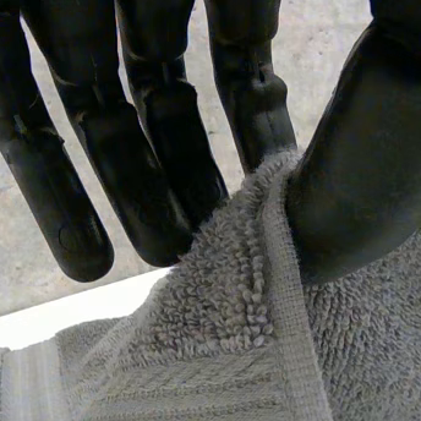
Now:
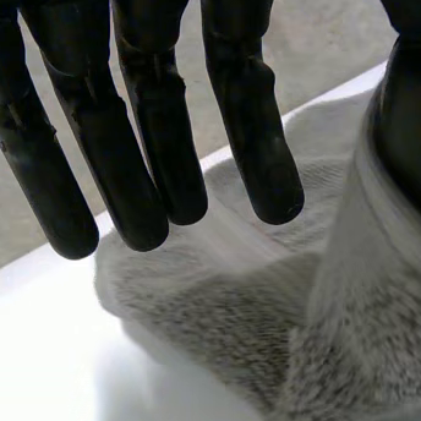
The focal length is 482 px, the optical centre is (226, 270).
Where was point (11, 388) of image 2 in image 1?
out of view
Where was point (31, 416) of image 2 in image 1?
out of view
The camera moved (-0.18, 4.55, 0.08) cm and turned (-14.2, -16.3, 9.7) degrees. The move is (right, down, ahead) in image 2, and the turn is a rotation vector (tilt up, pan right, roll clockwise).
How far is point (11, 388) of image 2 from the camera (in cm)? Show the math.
In image 1: out of view, so can't triangulate
Depth by eye ~ 31.4 cm
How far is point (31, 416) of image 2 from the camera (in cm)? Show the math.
In image 1: out of view, so can't triangulate
Depth by eye ~ 27.8 cm
